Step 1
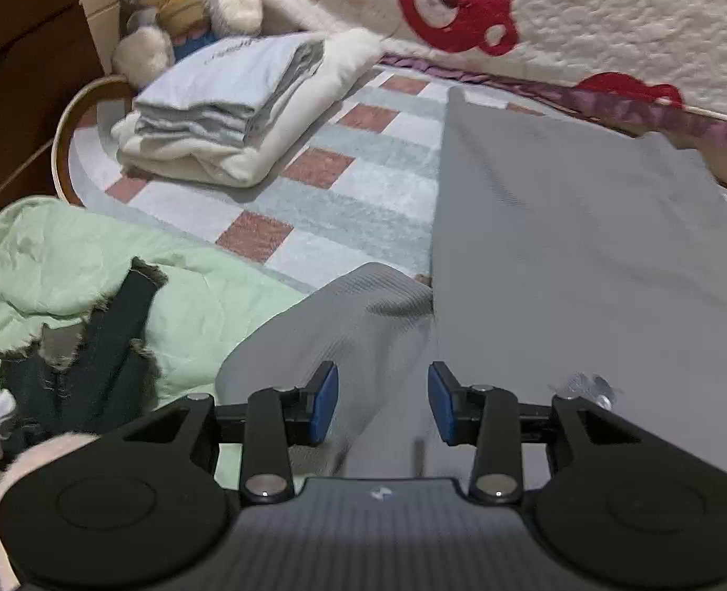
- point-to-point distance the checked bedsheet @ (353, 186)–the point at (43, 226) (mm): 412
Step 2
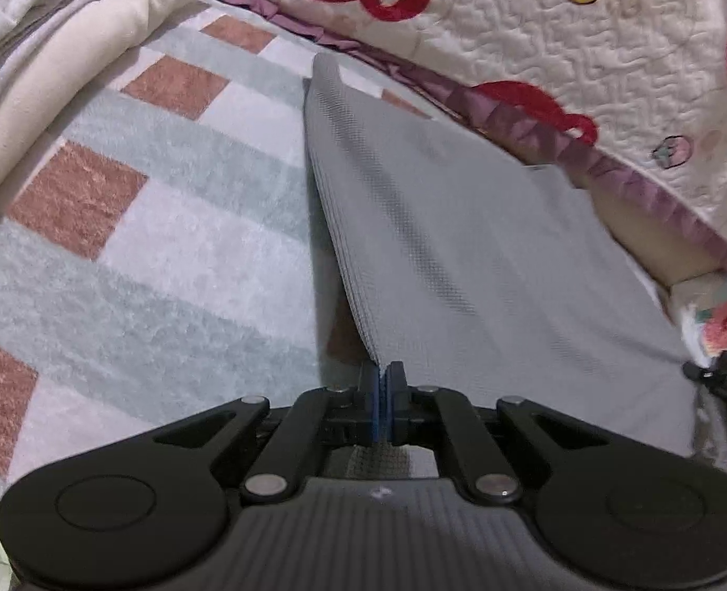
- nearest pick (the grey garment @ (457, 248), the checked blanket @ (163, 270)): checked blanket
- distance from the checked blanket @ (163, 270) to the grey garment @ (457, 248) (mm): 205
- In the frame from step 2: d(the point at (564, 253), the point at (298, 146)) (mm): 304
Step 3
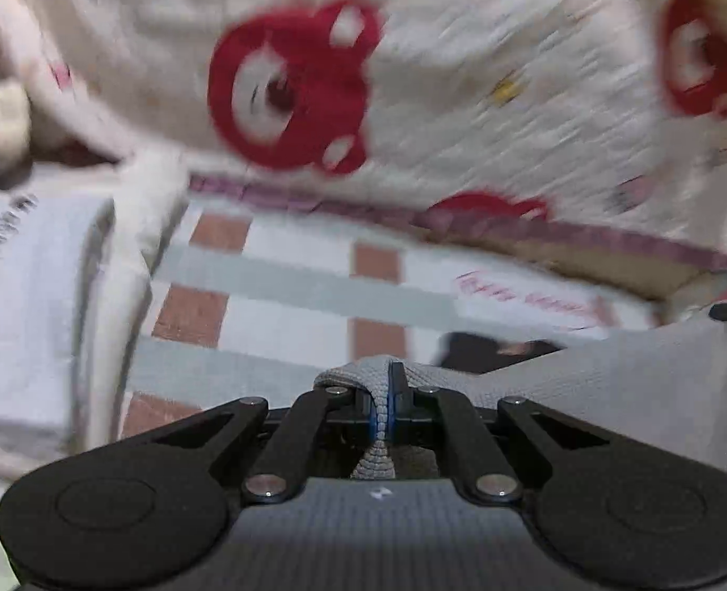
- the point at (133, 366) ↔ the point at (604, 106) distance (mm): 640
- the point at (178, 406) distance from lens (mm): 320
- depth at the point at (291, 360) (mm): 390
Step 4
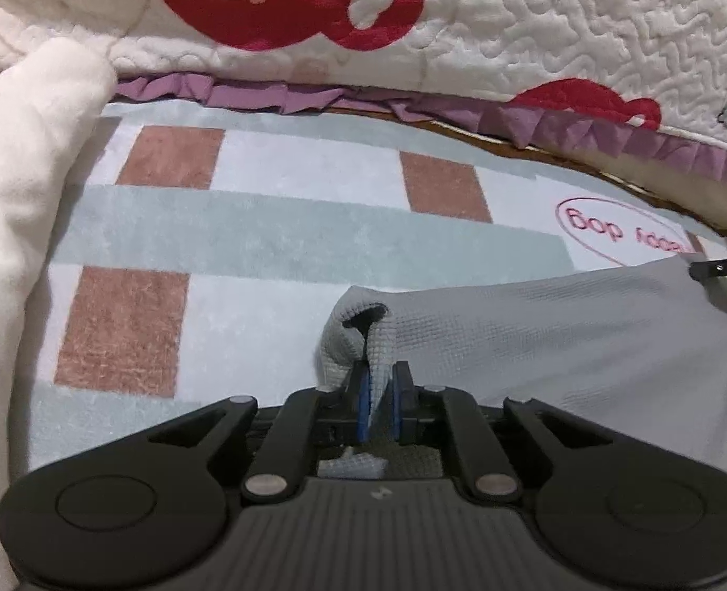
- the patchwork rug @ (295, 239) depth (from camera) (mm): 230
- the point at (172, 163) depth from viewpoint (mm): 234
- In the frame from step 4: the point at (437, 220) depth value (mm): 269
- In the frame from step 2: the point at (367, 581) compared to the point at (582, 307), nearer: point at (367, 581)
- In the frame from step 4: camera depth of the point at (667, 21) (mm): 209
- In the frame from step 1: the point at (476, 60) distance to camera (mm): 570
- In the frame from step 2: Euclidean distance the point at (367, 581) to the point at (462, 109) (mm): 520
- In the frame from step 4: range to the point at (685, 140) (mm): 324
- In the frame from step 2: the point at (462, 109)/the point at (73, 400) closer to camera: point at (73, 400)
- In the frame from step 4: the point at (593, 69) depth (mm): 272
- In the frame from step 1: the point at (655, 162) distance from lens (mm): 456
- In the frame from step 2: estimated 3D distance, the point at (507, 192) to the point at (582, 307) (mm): 148
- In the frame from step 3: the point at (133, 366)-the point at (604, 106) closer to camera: point at (133, 366)
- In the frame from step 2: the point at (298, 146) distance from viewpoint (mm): 282
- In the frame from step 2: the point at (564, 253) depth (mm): 394
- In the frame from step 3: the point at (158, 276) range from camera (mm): 403
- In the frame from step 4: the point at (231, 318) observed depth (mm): 195
